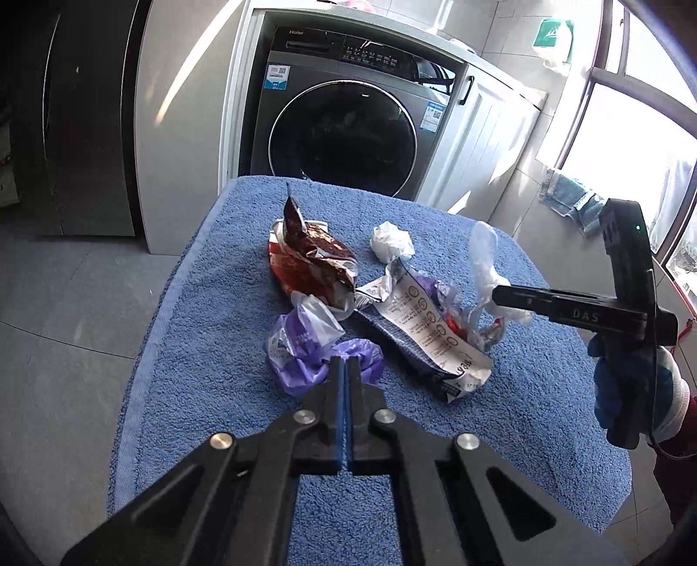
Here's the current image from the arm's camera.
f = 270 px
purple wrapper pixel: 304,353
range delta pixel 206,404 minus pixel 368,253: -170 mm
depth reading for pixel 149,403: 137 mm
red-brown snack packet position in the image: 309,261
